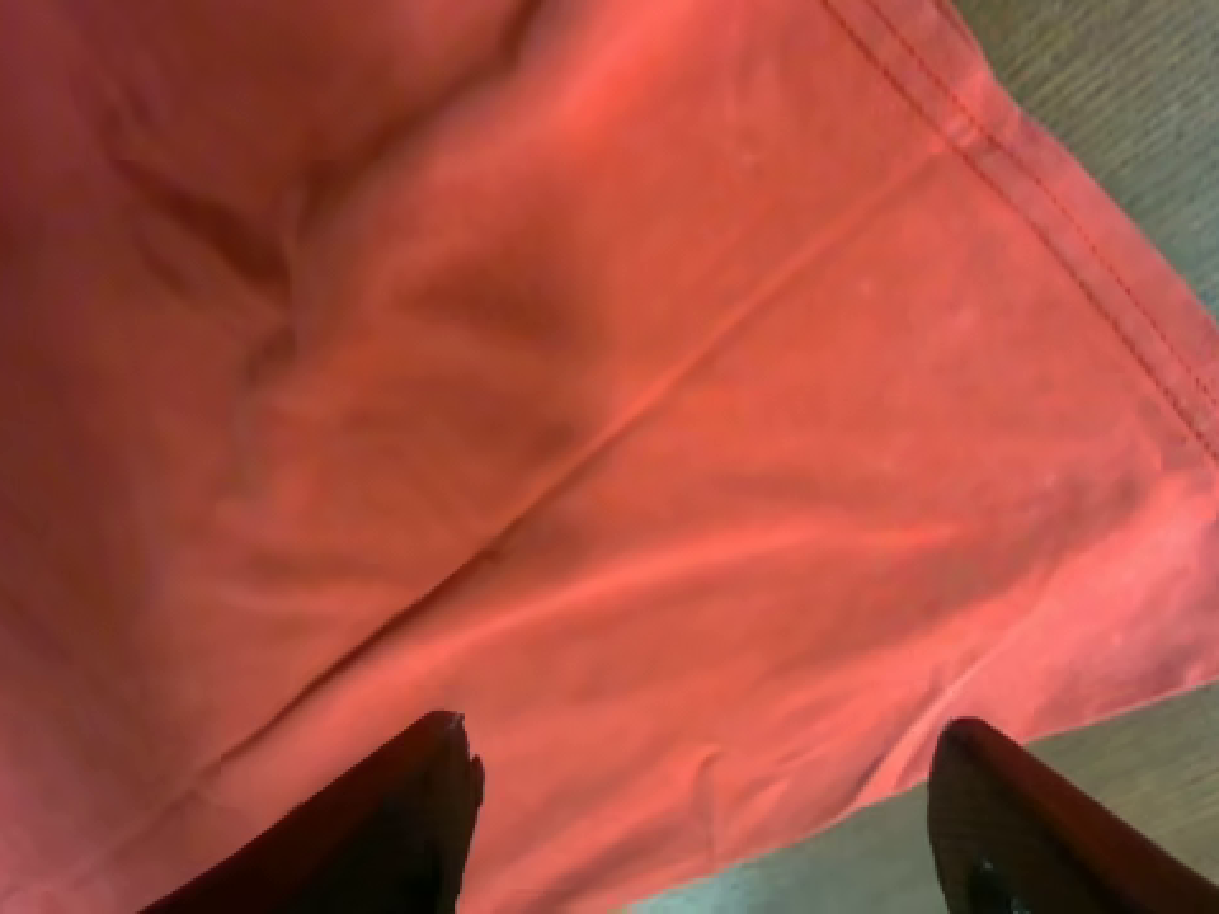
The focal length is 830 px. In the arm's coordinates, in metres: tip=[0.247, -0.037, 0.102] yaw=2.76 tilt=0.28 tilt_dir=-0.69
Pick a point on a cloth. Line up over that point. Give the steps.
Cloth: pixel (661, 382)
Going straight down, the gripper lands at: (820, 469)
Error right in the picture ~ -0.036 m
Error up in the picture ~ 0.018 m
Picture right, in the arm's axes = (cos(yaw), sin(yaw)) = (cos(2.76), sin(2.76)) = (-0.928, 0.372)
Picture up, in the arm's axes = (-sin(yaw), cos(yaw)) = (-0.372, -0.928)
Move = error right * picture right + error up * picture up = -0.036 * (-0.928, 0.372) + 0.018 * (-0.372, -0.928) = (0.027, -0.030) m
New position = tip + move = (0.247, -0.037) + (0.027, -0.030) = (0.274, -0.067) m
Distance to move = sqrt(0.027**2 + (-0.030)**2) = 0.040 m
Lined up to begin with (within 0.02 m)? 0.040 >= 0.02, so no
